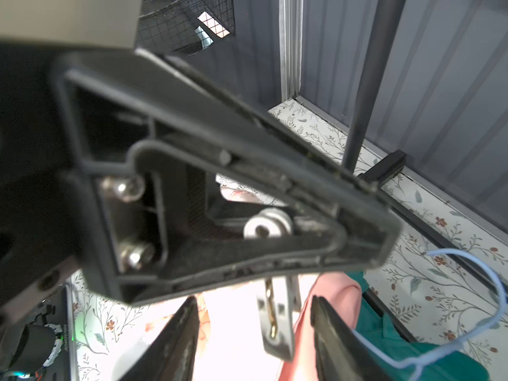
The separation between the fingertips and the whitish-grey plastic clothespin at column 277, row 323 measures 0.020 metres.
